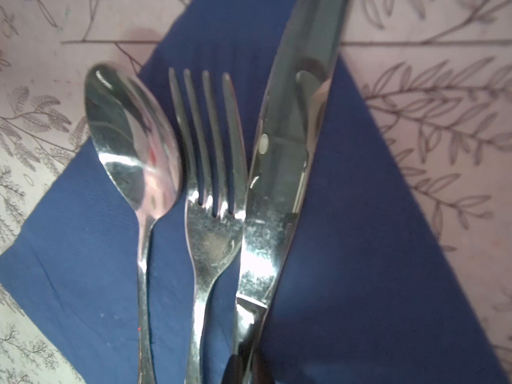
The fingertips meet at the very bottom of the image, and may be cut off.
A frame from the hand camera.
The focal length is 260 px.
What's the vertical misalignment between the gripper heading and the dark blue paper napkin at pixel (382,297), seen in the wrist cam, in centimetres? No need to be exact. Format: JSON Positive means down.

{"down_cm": -4}

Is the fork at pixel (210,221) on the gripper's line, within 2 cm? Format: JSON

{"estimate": false}

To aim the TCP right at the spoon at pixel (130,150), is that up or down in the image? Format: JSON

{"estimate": "up"}

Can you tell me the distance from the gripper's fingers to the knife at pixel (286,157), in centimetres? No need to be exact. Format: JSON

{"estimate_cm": 7}

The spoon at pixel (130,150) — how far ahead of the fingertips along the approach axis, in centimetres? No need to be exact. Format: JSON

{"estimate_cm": 2}

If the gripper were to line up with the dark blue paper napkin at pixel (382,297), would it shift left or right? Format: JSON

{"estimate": "right"}

